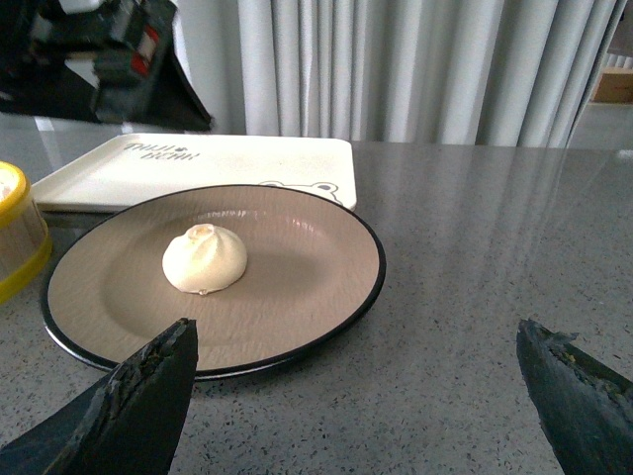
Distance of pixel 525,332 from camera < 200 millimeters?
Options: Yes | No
Yes
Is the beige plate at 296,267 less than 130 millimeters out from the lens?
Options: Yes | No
No
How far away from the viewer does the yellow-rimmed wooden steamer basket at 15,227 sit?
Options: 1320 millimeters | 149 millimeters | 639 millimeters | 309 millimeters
309 millimeters
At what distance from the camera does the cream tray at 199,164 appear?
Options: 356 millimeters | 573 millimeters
573 millimeters
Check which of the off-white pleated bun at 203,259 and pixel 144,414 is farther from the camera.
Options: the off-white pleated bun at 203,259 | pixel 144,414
the off-white pleated bun at 203,259
